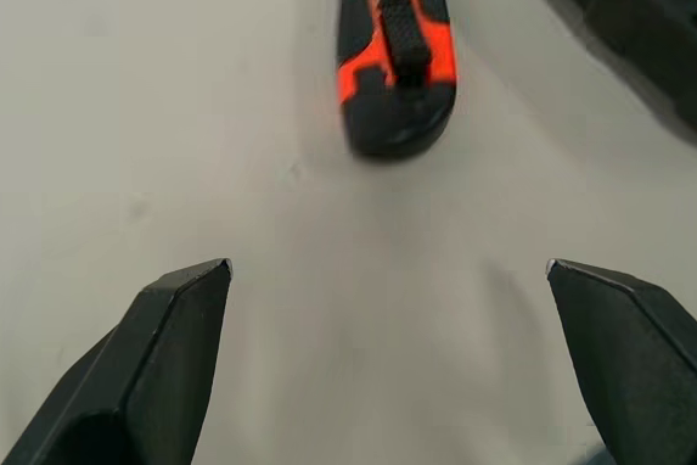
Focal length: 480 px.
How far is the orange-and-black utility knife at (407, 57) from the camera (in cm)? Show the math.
Physical size ~ 3.6 cm
Edges: (339, 60), (454, 55)
Size in the image = sqrt((454 - 339)**2 + (60 - 55)**2) = 115 px
Depth = focal length * physical size / size in the image = 480 * 3.6 / 115 = 15.0 cm
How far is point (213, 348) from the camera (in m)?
0.093
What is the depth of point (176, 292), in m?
0.076
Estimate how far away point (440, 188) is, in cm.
14.6
